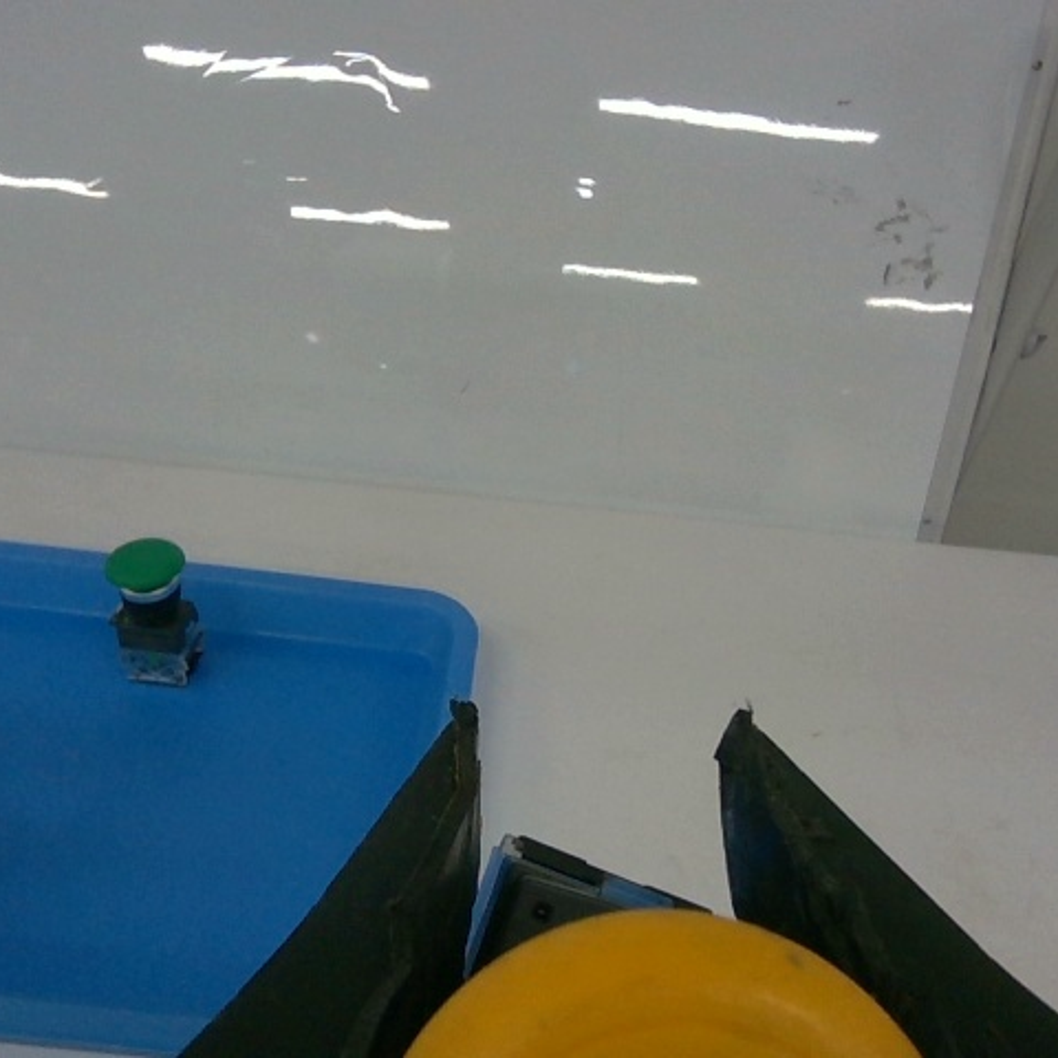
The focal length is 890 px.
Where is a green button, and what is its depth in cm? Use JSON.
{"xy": [146, 563], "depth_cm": 43.8}
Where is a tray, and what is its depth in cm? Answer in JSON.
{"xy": [113, 843], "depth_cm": 40.0}
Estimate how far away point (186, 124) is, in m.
0.584
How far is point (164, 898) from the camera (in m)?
0.382
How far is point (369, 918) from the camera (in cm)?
6.9
